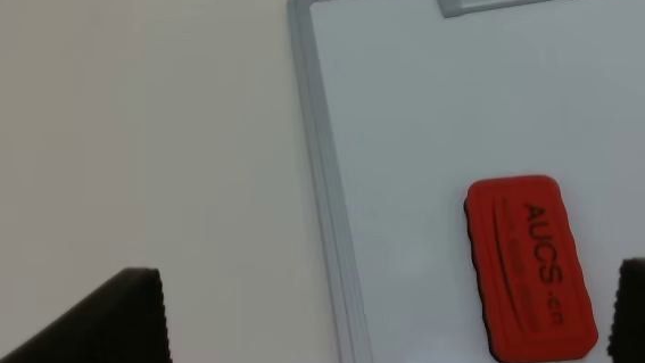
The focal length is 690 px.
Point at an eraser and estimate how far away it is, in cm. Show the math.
Location: (530, 266)
Endpoints: (513, 177), (547, 361)
Size in pixels = sqrt((547 - 513)**2 + (361 - 177)**2) = 187 px
Real size ~ 10.1 cm
Distance = focal length * real size / size in pixels = 690 * 10.1 / 187 = 37.3 cm
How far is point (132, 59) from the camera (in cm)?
47.8
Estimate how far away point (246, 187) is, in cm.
42.4
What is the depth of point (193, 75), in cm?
47.0
